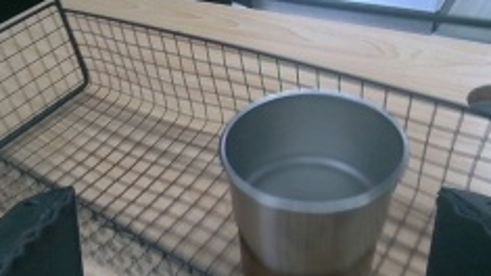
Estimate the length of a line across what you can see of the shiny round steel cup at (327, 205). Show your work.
True span ≈ 6.8 cm
Opposite edges: (226, 172), (383, 223)
Span in the image = √((383 − 226)² + (223 − 172)²) = 165 px
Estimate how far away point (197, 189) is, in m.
0.303
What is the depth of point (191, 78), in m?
0.412
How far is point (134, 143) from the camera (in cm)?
35.1
